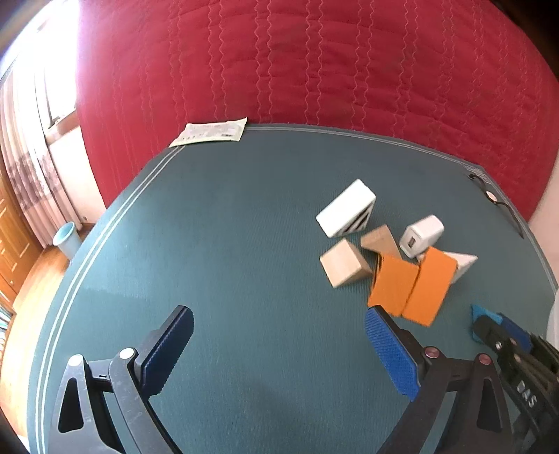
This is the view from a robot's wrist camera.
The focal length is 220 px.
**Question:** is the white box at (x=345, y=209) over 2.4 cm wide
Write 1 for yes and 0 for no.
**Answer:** 1

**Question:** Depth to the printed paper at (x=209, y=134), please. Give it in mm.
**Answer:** 363

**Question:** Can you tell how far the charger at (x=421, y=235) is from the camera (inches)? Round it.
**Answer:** 6

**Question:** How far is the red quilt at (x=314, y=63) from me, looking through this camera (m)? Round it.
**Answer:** 0.31

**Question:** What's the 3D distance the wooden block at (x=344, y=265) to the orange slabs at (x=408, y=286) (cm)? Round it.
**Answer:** 5

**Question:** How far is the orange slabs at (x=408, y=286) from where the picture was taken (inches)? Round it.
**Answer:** 5

